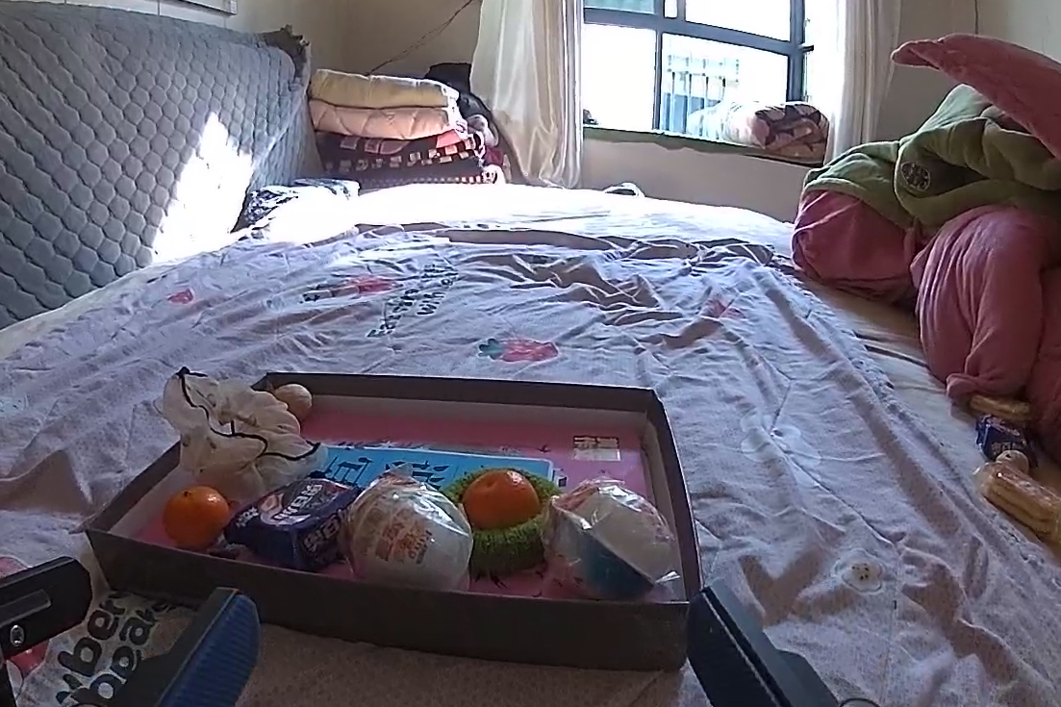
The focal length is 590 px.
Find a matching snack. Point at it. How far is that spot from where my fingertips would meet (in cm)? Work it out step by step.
Where the fingertips would meet: at (480, 594), depth ≈ 12.9 cm
Matching snack: at (404, 537), depth ≈ 23.6 cm
Ahead = object depth - fingertip depth = 23.6 - 12.9 = 10.7 cm
Right of the fingertips ≈ -3.0 cm
Down from the fingertips ≈ 0.6 cm
Straight-line distance = sqrt(ahead^2 + right^2 + down^2) = sqrt(10.7^2 + (-3.0)^2 + 0.6^2) = 11.1 cm
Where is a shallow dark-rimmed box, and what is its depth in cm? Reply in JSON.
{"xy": [463, 623], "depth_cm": 23.2}
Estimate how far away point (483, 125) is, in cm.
207.0
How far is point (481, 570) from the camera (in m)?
0.277
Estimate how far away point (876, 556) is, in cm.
27.9
